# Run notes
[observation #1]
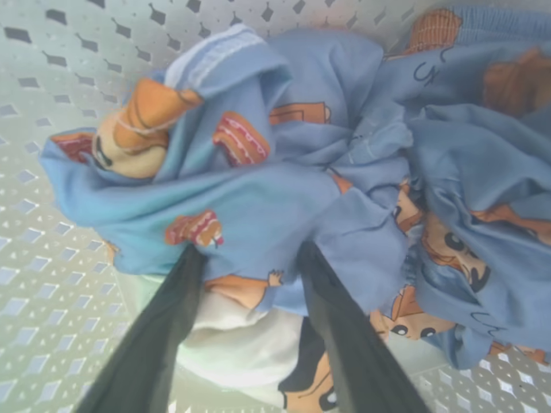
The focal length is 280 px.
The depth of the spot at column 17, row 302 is 10 cm.
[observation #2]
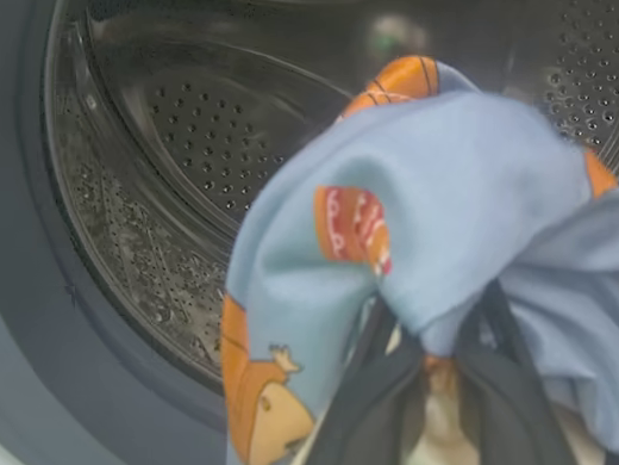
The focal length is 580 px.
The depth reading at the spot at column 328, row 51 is 51 cm.
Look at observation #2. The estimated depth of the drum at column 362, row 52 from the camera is 50 cm.
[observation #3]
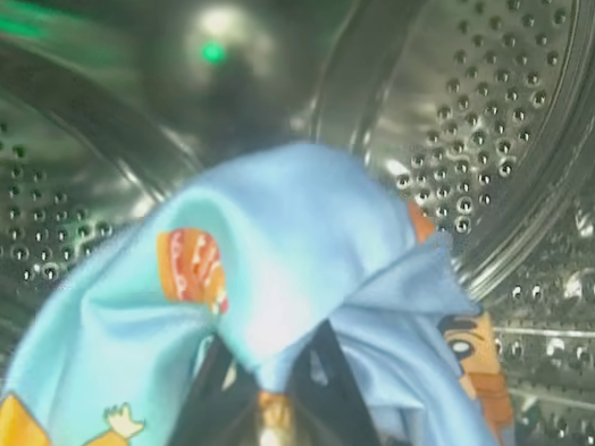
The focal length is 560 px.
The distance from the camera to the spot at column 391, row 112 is 39 cm.
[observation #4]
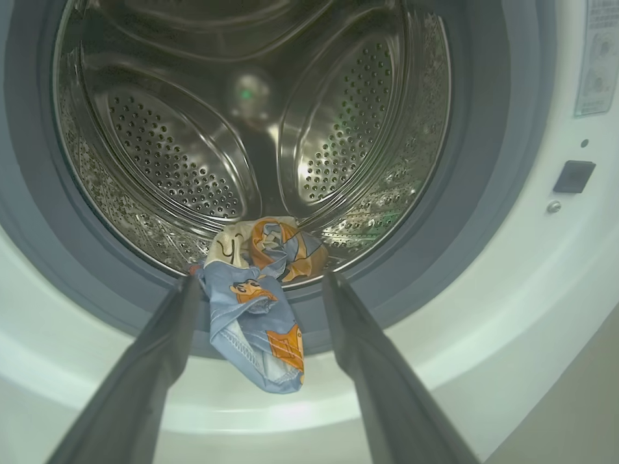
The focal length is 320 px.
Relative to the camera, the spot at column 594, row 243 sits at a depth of 24 cm.
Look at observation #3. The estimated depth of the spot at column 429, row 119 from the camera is 40 cm.
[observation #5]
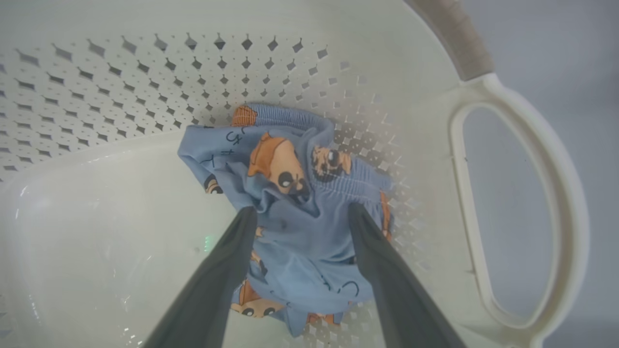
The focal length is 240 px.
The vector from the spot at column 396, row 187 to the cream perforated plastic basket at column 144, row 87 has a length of 15 cm.
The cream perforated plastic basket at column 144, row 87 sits 12 cm from the camera.
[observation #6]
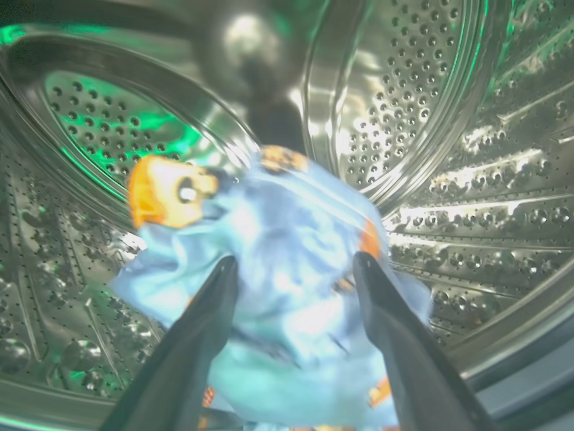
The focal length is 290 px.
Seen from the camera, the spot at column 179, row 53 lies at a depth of 30 cm.
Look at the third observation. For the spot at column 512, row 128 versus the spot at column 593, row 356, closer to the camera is the spot at column 593, row 356.
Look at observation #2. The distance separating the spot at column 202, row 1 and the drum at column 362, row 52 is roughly 13 cm.
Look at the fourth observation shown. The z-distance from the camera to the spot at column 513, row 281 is 26 cm.
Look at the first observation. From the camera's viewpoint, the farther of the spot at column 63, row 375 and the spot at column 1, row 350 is the spot at column 63, row 375.
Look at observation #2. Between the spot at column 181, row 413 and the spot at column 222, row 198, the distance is 33 cm.
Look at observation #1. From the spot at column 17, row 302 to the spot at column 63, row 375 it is 4 cm.
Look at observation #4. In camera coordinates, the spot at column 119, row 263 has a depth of 24 cm.
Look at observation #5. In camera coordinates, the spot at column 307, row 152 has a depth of 12 cm.
